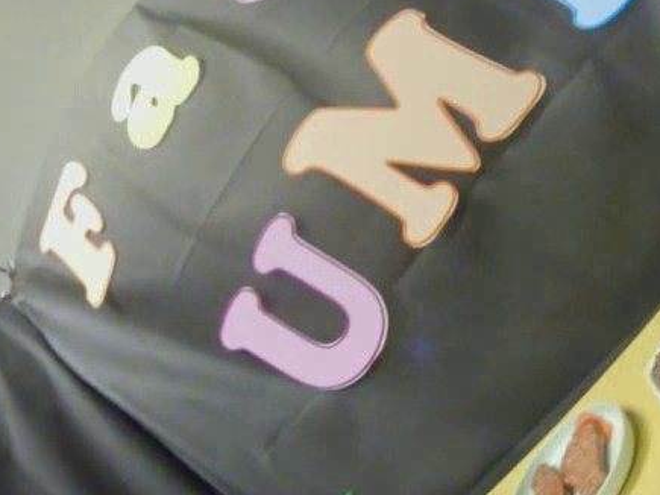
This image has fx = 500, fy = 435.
Q1. Checking: how far is the surface at (606, 233) from the surface at (546, 330)?
A1. 8.4 inches

Q2. Say which is more distant from the camera: the surface at (546, 330) or the surface at (116, 435).
A2. the surface at (116, 435)

Q3. Which is nearest the camera out of the surface at (509, 37) and the surface at (232, 468)?
A3. the surface at (509, 37)

Q4. what depth is the surface at (334, 410) at
A4. 36.1 inches

